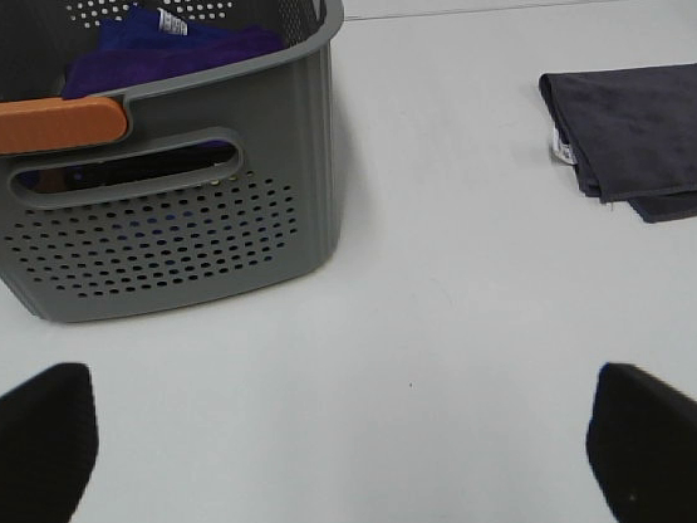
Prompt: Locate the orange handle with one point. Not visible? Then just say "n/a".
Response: (34, 127)

